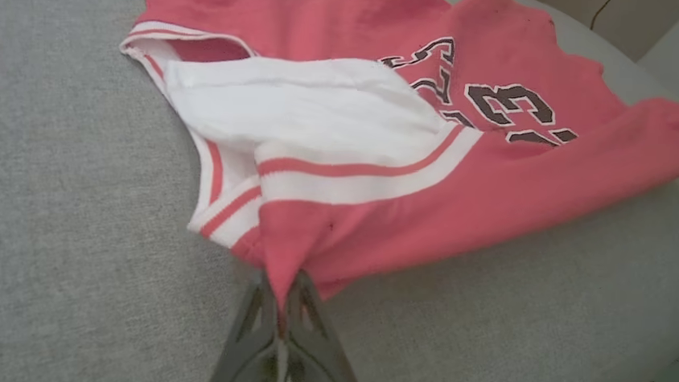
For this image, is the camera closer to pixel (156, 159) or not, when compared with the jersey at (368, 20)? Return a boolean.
True
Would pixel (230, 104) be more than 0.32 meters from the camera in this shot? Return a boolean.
False
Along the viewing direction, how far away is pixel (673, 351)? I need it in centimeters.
Around 27.7 centimeters
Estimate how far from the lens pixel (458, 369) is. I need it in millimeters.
Around 177 millimeters
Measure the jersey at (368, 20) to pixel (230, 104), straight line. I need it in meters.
Around 0.158 meters
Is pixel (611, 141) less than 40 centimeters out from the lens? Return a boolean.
True
